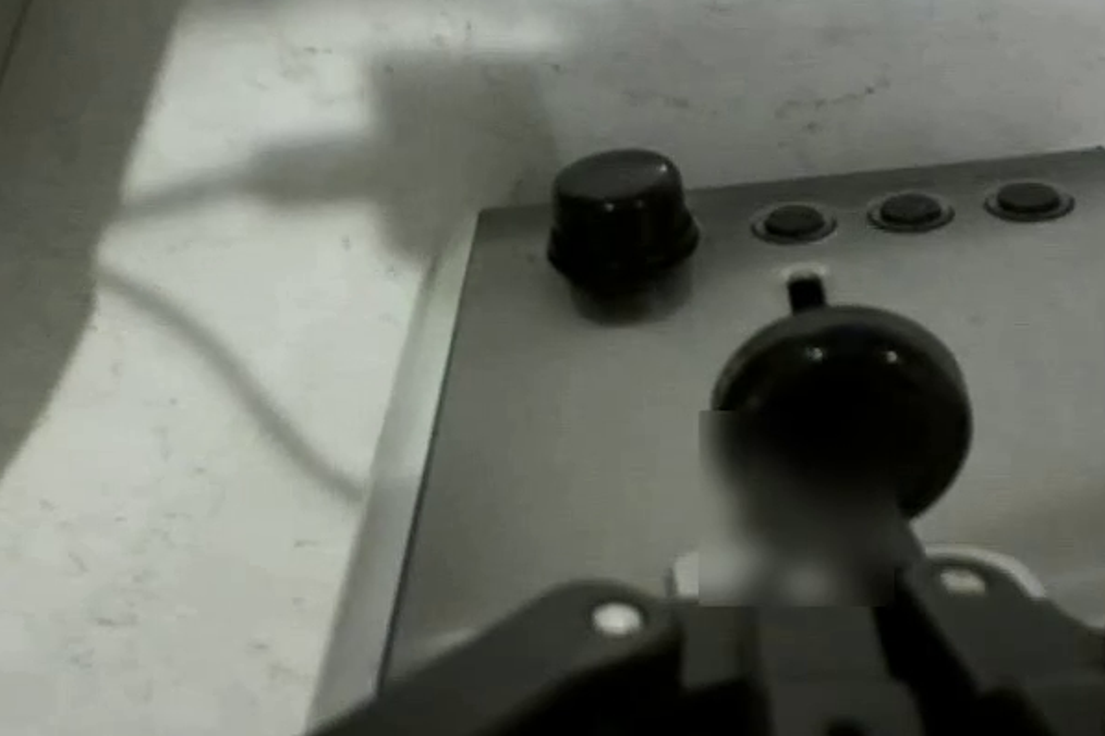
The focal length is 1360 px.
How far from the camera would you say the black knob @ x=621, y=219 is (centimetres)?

The depth is 25.0 cm.

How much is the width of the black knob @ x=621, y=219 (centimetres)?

I'd estimate 2.7 cm.

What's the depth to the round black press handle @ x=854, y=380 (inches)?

I'd say 6.6 in.

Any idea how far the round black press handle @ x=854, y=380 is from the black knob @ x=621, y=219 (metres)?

Approximately 0.092 m.

